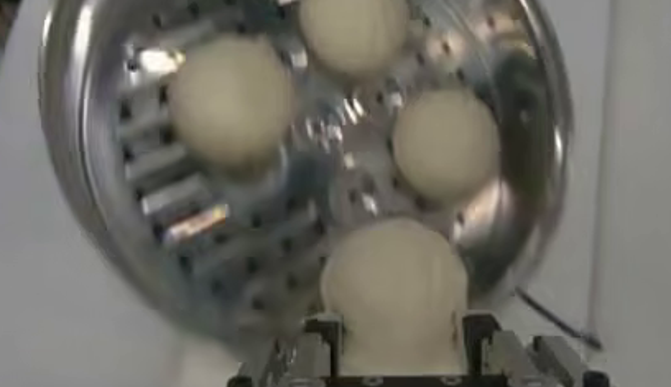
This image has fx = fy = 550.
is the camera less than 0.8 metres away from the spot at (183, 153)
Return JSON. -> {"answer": true}
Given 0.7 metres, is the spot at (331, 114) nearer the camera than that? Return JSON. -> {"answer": true}
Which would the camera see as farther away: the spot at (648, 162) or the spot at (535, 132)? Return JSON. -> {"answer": "spot at (648, 162)"}
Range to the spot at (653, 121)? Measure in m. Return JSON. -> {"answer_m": 0.552}
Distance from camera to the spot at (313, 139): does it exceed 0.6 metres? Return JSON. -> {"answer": false}
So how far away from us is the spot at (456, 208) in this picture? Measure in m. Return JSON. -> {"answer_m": 0.352}
